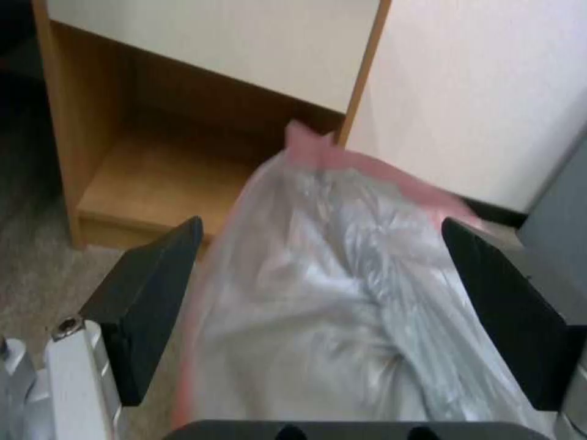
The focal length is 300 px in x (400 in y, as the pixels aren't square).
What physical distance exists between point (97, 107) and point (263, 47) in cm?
30.0

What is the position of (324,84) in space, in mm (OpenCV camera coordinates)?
(38, -134, 395)

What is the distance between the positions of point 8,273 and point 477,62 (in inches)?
39.12

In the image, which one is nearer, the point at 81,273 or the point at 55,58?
the point at 55,58

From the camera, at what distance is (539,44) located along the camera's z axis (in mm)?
741

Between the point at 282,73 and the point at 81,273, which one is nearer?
the point at 282,73

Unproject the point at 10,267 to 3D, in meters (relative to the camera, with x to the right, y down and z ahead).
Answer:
(-0.423, 0.052, 0.435)

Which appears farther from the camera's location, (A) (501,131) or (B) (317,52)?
(A) (501,131)

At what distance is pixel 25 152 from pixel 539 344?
0.755m

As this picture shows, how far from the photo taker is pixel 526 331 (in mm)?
82

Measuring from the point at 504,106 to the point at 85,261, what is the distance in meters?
1.011

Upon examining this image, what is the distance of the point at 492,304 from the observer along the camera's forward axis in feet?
0.314

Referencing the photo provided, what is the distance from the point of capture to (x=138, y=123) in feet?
2.053

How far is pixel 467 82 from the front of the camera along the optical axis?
2.511ft

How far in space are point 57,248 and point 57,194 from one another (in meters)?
0.099

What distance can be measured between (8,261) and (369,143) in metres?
0.764

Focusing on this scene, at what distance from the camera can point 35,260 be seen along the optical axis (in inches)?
17.85

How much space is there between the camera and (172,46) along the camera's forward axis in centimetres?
35.3

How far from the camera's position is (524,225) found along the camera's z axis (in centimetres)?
103.5

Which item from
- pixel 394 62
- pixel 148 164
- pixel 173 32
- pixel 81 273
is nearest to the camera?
pixel 173 32

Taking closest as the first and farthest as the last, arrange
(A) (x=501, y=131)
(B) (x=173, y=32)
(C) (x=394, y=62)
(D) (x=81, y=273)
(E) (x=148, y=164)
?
(B) (x=173, y=32) → (D) (x=81, y=273) → (E) (x=148, y=164) → (C) (x=394, y=62) → (A) (x=501, y=131)

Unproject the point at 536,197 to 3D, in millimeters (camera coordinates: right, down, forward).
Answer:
(809, -57, 997)

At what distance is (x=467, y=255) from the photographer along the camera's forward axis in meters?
0.109
